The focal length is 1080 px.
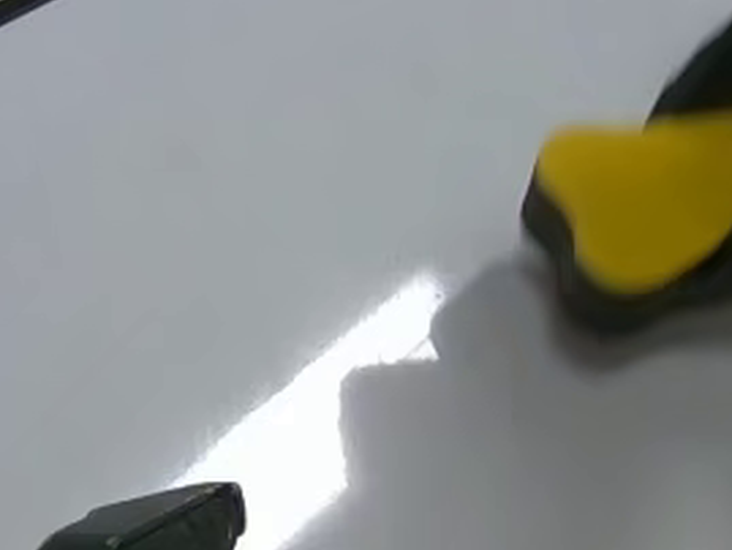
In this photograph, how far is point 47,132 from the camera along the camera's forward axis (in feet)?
0.691

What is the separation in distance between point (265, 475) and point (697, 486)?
8.8 centimetres

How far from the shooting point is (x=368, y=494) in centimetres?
18.9

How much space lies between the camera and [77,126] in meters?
0.213

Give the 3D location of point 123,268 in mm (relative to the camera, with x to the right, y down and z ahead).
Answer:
(-42, 0, 200)

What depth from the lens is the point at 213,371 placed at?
0.194 m

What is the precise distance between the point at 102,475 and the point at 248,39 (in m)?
0.103

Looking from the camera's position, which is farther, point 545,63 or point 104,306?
point 545,63

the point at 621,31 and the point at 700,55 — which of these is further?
the point at 621,31

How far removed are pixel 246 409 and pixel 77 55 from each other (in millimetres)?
79

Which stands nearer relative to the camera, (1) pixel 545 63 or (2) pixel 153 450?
(2) pixel 153 450

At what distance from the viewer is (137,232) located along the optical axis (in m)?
0.205

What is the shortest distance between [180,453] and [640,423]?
9.2cm

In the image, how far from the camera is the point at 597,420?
211 mm

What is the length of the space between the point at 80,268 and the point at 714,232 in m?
0.112

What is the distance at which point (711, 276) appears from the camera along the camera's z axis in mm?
188

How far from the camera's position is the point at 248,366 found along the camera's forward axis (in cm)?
19.7

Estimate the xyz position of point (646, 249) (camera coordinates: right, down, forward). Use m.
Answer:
(0.051, -0.005, 0.193)

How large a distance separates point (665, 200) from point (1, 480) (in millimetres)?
123

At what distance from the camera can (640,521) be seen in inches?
7.91

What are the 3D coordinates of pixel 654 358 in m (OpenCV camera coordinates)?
(0.062, 0.018, 0.224)
